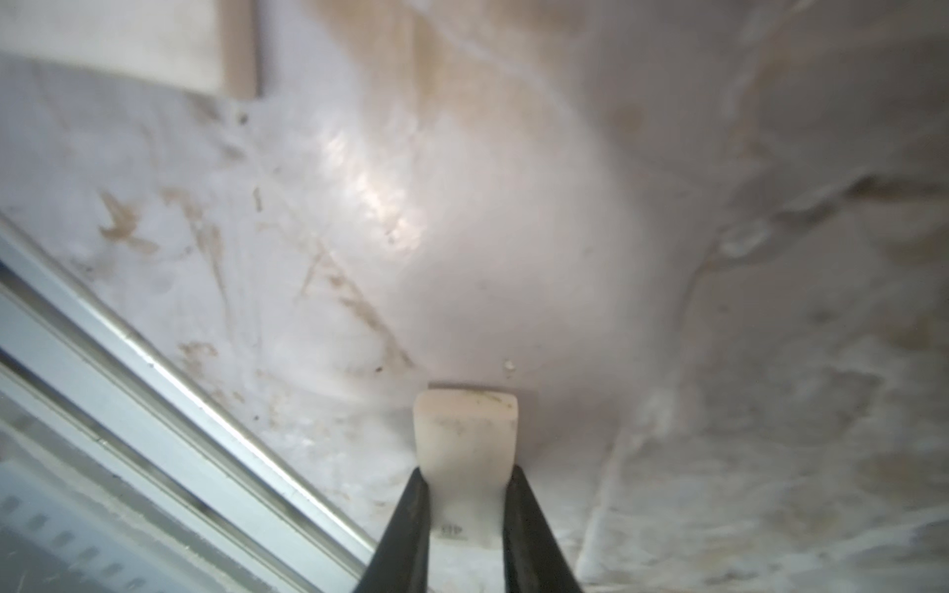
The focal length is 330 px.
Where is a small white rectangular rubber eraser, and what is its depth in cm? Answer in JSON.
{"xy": [466, 421], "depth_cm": 8.1}
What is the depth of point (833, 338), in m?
0.074
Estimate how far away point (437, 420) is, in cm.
8.2
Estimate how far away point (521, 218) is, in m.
0.070
